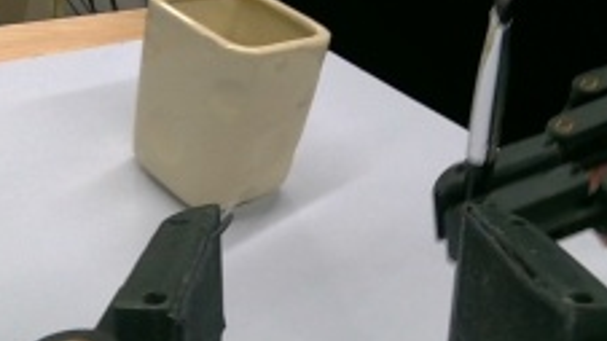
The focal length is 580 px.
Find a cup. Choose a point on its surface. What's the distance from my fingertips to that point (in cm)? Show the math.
Where the fingertips would meet: at (335, 250), depth ≈ 11.2 cm
Cup: at (237, 49), depth ≈ 27.5 cm
Ahead = object depth − fingertip depth = 27.5 − 11.2 = 16.3 cm
Right of the fingertips ≈ -3.0 cm
Down from the fingertips ≈ -8.5 cm
Straight-line distance = √(ahead² + right² + down²) = √(16.3² + (-3.0)² + (-8.5)²) = 18.6 cm
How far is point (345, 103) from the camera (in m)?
0.512
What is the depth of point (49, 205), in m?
0.318
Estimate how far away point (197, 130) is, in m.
0.305
